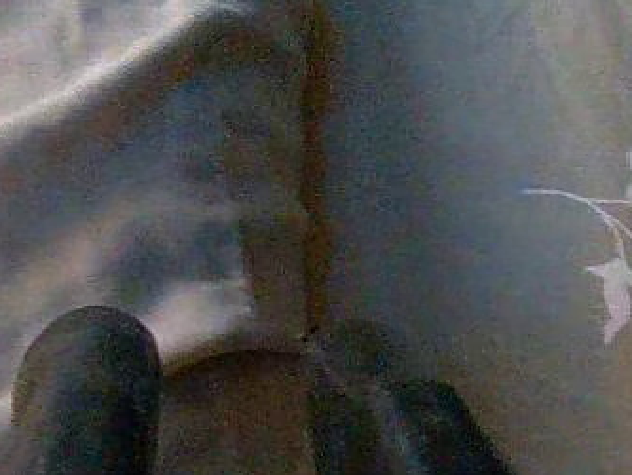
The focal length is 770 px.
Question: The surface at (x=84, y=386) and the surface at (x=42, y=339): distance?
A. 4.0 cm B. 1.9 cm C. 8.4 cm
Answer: B

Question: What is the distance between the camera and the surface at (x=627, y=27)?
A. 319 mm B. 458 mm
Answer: A

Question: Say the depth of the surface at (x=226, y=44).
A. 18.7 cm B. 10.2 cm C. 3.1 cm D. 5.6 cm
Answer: A

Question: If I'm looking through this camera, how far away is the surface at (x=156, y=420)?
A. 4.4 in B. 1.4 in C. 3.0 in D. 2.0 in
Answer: C

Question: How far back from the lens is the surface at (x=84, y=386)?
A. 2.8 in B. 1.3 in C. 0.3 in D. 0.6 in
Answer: A

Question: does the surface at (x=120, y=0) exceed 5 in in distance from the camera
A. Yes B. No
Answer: A

